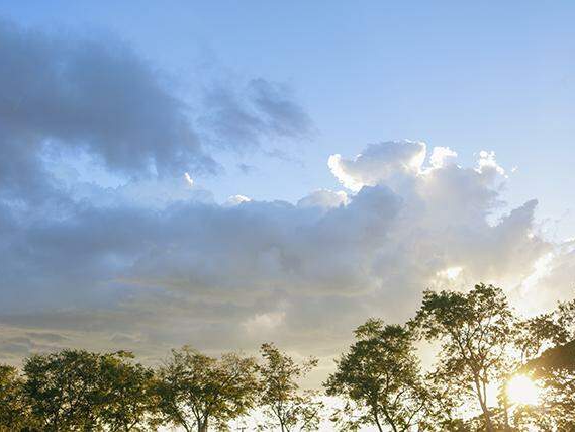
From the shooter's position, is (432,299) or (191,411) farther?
(191,411)

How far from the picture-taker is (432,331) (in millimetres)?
59853

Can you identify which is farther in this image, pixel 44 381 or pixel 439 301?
pixel 44 381

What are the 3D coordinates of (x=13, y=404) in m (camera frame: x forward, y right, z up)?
(73.39, -37.56, -25.81)

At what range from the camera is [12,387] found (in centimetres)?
7526

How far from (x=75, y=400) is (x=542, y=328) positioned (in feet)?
205

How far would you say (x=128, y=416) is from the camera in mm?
75929

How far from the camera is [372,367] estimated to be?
67461 millimetres

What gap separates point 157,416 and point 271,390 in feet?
56.7

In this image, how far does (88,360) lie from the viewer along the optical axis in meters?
79.6

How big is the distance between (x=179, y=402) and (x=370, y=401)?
2695 centimetres

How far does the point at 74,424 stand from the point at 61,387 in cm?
541

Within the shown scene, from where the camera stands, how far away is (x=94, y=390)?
252 feet

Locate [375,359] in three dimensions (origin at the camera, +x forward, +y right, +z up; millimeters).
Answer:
(67463, 11069, -18083)

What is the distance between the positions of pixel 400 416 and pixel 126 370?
3990cm

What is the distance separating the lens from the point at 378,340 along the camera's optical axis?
2663 inches

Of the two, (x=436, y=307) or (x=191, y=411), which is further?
(x=191, y=411)

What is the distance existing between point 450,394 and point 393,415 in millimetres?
7994

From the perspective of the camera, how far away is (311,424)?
3034 inches

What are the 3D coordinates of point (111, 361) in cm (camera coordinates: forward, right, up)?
(7936, -2606, -2160)
